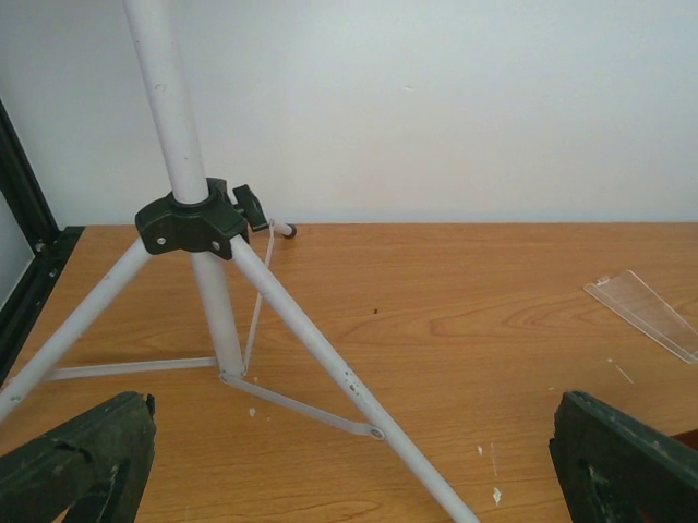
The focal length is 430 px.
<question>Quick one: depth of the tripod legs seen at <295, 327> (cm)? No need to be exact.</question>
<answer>25 centimeters</answer>
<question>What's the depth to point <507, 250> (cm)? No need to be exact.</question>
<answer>60 centimeters</answer>
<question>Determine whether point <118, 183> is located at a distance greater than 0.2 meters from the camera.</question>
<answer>yes</answer>
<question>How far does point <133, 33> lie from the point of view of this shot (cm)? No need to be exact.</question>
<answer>18 centimeters</answer>
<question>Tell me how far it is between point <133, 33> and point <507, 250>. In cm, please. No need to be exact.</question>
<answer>54 centimeters</answer>
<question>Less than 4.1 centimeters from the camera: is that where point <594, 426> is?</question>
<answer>no</answer>
